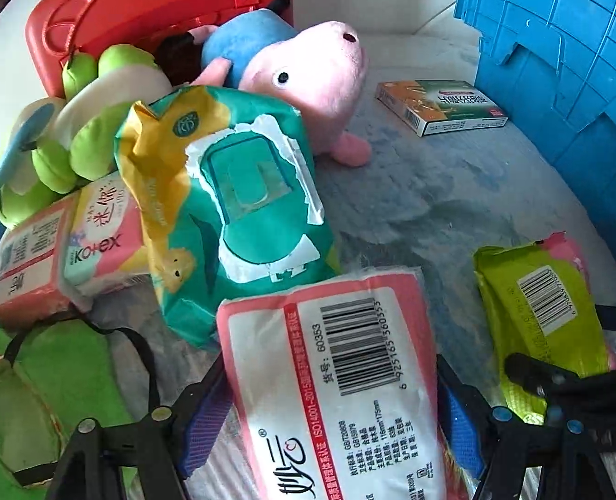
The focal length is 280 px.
> Less than 430 millimetres from the camera: is that where the mat located at (422, 200) is?
A. Yes
B. No
A.
> Less than 150 millimetres from the camera: is that where the tissue pack located at (348, 412) is?
A. No
B. Yes
B.
> Less than 200 millimetres from the camera: is that where the pad packet located at (98, 242) is?
A. No
B. Yes
B.
> Less than 80 millimetres from the camera: is that where the spot at (196, 236) is?
A. No
B. Yes
A.
> Less than 400 millimetres from the camera: is that where the small box located at (440, 106) is?
A. No
B. Yes
B.
> Less than 310 millimetres from the camera: is that where the wipes pack located at (228, 214) is?
A. No
B. Yes
B.
